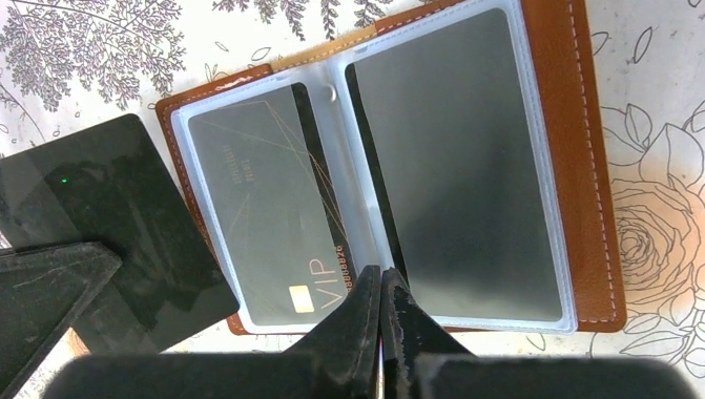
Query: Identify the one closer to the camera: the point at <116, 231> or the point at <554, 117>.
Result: the point at <554, 117>
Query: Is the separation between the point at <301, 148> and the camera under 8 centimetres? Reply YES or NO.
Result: NO
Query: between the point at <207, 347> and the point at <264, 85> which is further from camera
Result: the point at <207, 347>
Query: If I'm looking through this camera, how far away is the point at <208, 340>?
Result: 22.2 centimetres
